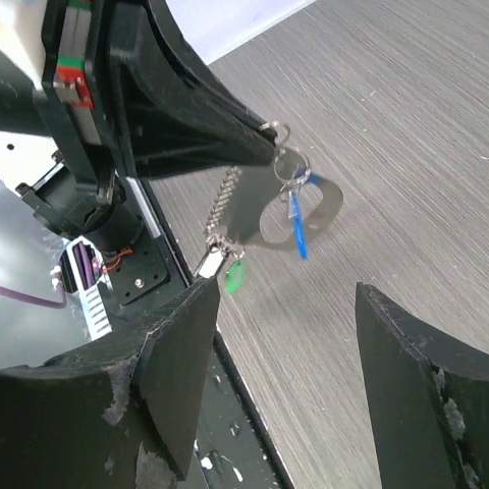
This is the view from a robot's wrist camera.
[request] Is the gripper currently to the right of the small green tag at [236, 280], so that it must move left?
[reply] yes
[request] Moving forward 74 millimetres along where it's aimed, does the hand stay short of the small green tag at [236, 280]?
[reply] yes
